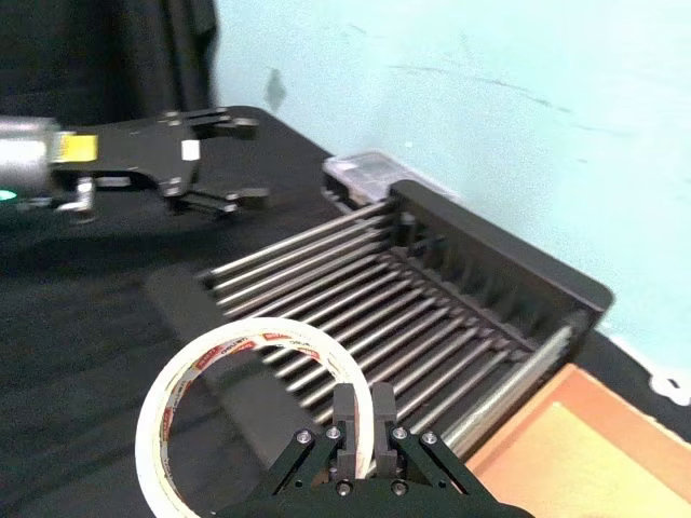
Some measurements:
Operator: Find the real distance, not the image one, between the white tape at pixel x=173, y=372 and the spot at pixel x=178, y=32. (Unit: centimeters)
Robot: 90.8 cm.
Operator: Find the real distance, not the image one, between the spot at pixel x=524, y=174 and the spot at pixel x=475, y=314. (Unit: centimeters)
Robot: 14.9 cm.
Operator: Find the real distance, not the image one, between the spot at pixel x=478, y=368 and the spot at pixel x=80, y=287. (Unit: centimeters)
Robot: 36.8 cm.
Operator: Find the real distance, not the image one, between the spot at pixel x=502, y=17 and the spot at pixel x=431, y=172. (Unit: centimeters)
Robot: 17.9 cm.
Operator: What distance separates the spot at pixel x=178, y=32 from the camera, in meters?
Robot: 0.865 m.
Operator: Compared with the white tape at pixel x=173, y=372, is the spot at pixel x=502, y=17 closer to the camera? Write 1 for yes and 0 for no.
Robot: 0
